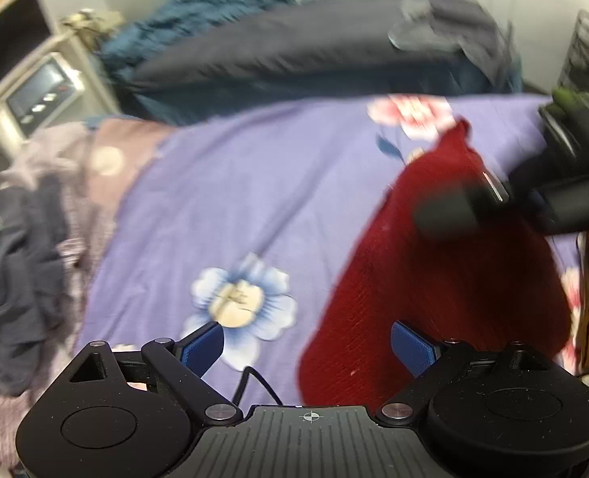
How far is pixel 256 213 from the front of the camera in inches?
16.01

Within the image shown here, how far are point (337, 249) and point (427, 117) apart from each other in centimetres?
31.1

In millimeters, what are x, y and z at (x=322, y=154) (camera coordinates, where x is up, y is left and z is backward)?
(128, -41, -448)

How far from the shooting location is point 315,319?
31.1cm

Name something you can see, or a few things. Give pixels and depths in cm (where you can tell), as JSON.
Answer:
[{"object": "red knitted garment", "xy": [437, 285]}, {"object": "white appliance", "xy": [40, 95]}, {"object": "purple flowered bedspread", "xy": [234, 197], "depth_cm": 43.1}, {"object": "dark grey quilt", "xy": [297, 60], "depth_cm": 77.8}]

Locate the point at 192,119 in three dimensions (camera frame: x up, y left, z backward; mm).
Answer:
(484, 414, -1111)

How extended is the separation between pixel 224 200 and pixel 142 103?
0.982m

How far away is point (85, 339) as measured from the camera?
0.335 m

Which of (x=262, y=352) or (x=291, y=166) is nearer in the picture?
(x=262, y=352)

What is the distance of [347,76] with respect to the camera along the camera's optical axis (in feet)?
2.531

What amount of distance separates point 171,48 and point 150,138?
0.755m

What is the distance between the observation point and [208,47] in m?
0.903

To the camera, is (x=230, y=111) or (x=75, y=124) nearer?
(x=75, y=124)

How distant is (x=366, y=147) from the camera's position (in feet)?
1.443

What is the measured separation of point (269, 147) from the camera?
480 mm

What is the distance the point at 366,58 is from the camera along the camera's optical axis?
703mm

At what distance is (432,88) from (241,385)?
2.725ft

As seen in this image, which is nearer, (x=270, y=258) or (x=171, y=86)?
(x=270, y=258)
